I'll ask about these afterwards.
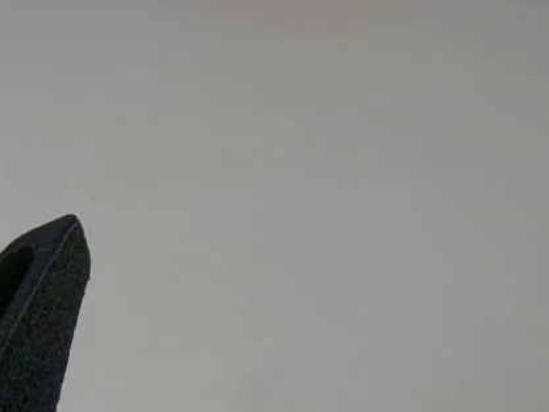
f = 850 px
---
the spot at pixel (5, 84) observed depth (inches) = 15.8
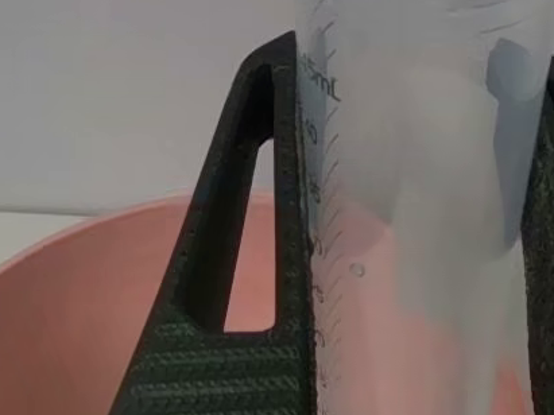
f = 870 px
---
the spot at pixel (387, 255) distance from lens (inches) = 4.5
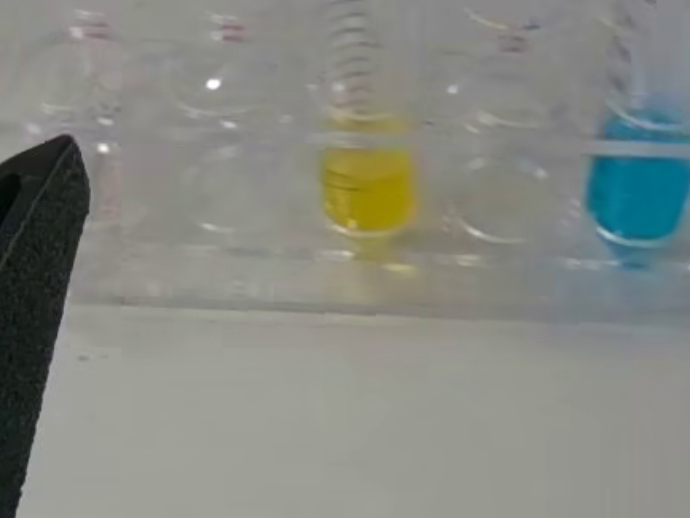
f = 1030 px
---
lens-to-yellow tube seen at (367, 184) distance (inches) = 11.1
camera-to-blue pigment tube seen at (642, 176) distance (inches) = 10.4
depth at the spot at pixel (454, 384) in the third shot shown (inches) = 11.5
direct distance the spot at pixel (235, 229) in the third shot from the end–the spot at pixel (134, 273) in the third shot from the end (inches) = 1.6
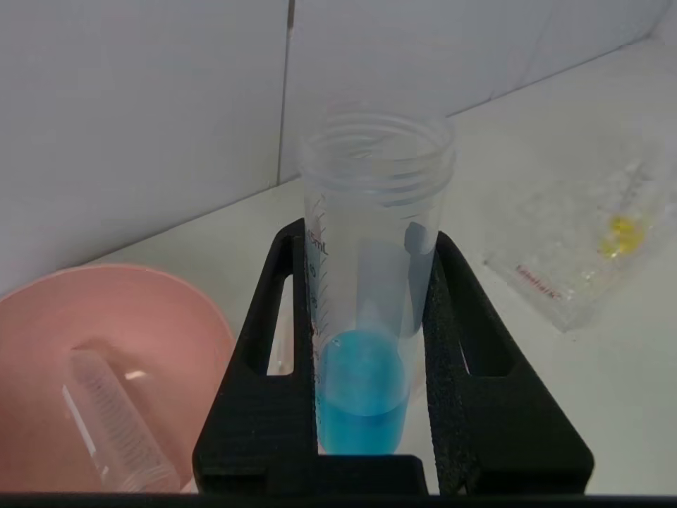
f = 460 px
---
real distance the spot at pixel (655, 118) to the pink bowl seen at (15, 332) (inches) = 29.9
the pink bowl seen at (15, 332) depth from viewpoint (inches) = 9.9
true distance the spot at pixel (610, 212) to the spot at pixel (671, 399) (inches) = 8.1
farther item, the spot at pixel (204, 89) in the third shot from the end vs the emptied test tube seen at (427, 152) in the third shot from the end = spot at pixel (204, 89) in the third shot from the end
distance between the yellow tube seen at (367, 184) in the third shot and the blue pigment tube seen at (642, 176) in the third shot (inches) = 2.9
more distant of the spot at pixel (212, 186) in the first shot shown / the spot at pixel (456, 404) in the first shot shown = spot at pixel (212, 186) in the first shot shown
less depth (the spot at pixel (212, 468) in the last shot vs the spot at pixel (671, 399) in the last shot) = spot at pixel (212, 468) in the last shot
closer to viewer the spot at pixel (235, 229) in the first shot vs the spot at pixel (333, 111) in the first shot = spot at pixel (235, 229) in the first shot
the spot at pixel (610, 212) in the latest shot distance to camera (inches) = 19.2
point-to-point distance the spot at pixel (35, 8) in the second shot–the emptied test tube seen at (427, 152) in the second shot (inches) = 8.6
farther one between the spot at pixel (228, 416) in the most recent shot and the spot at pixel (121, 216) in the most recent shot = spot at pixel (121, 216) in the most recent shot
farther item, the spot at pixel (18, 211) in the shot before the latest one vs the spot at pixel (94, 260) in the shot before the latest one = spot at pixel (94, 260) in the shot before the latest one
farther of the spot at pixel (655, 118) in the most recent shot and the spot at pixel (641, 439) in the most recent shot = spot at pixel (655, 118) in the most recent shot
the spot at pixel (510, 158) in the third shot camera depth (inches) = 13.2
